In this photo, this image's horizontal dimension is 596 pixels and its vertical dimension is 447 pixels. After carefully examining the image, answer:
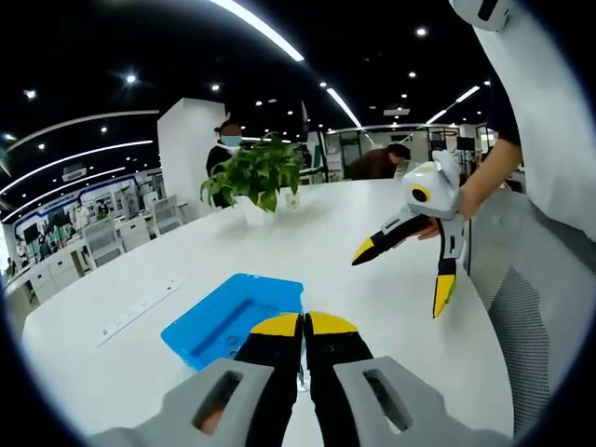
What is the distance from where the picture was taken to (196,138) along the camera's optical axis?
2.740 m

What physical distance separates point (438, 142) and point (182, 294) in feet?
21.016

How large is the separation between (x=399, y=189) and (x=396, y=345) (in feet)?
3.564

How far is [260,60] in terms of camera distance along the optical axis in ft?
7.567

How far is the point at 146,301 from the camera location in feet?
0.994

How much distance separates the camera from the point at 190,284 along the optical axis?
1.221 feet

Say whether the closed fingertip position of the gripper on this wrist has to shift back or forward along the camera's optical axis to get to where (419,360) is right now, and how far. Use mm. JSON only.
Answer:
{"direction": "forward", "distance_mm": 29}

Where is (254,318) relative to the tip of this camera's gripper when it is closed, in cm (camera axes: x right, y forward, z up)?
(-7.3, 14.4, -8.1)

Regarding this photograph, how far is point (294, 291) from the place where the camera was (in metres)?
0.251

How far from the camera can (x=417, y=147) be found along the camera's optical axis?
468.5cm

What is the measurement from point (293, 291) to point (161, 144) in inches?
160.10

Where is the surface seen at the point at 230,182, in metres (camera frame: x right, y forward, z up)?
(-0.249, 0.645, 0.148)

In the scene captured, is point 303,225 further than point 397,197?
No

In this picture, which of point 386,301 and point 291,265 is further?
point 291,265

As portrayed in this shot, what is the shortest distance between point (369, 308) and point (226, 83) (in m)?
3.900

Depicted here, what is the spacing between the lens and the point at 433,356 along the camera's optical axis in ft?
0.467

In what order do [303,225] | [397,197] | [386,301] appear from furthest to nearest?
[397,197] → [303,225] → [386,301]

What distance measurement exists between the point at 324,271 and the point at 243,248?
0.276 metres

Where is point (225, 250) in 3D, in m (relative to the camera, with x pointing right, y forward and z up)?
(-0.223, 0.545, -0.078)

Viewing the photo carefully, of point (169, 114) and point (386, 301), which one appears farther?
point (169, 114)

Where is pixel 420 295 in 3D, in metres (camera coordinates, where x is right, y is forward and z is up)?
(0.180, 0.245, -0.108)

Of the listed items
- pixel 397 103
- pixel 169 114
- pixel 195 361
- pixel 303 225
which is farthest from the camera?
pixel 397 103

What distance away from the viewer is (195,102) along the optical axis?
2.594m

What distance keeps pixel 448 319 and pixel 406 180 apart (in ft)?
0.643

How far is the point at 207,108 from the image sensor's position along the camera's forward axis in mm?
2848

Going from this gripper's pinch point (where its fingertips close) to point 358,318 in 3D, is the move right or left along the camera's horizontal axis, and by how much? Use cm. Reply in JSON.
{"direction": "right", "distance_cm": 7.4}

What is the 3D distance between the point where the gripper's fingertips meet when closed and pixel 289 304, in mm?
161
